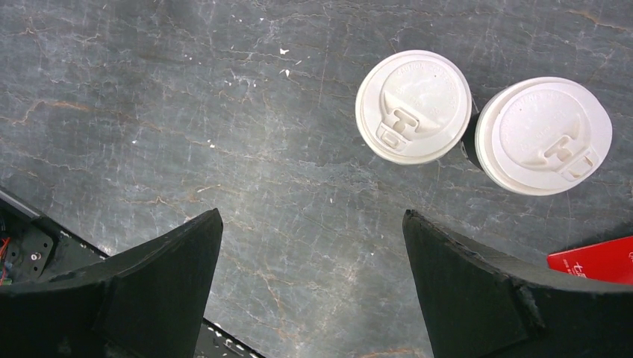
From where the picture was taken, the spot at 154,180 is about 420mm away.
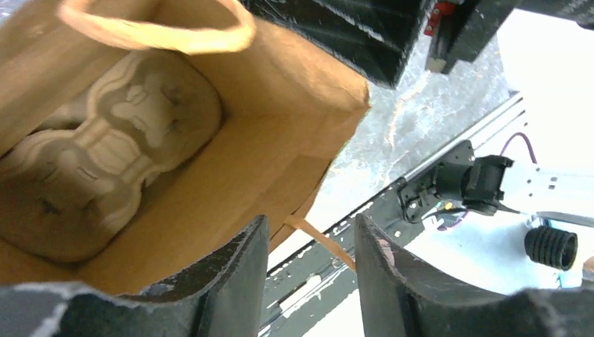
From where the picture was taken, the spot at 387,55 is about 135mm away.
